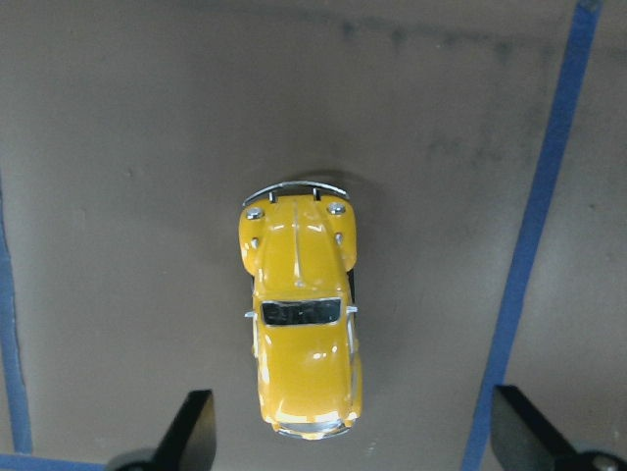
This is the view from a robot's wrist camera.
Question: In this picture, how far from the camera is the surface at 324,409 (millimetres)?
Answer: Around 180 mm

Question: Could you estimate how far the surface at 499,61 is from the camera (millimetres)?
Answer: Around 180 mm

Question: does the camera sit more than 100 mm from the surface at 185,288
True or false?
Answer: True

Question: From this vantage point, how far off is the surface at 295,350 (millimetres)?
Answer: Around 175 mm

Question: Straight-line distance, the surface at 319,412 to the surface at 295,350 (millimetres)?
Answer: Around 28 mm

